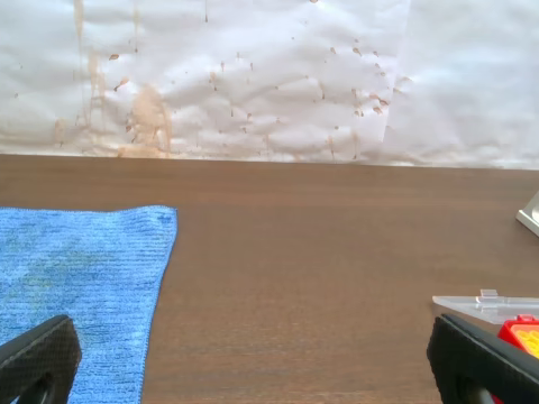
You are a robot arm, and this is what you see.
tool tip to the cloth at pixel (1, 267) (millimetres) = 363
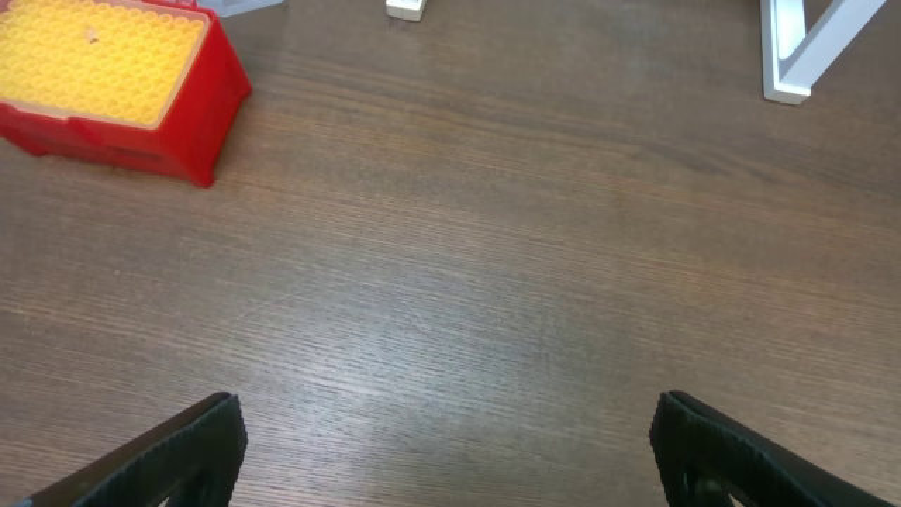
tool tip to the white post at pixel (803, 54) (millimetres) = 355
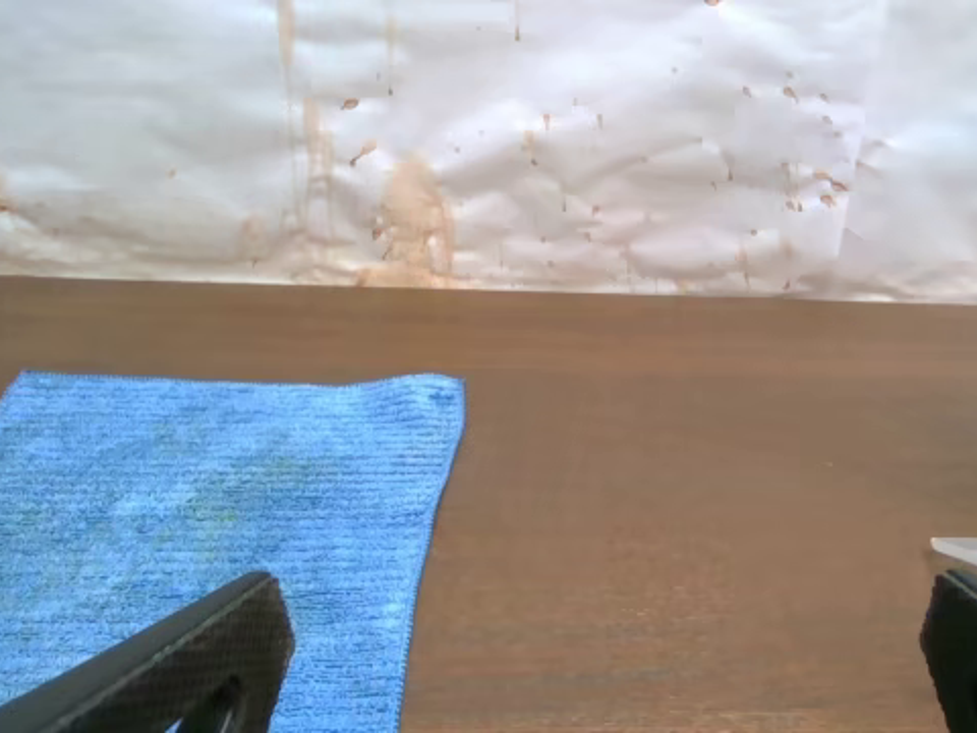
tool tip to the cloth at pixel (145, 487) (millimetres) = 365
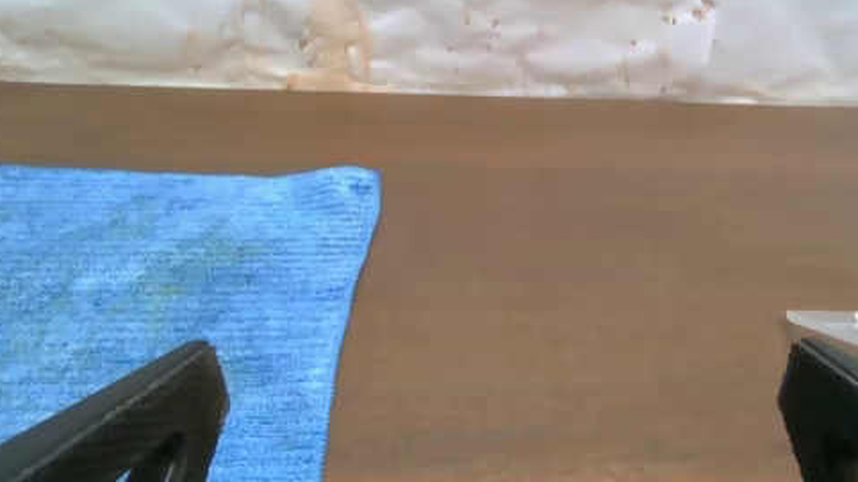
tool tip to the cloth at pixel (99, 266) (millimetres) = 365
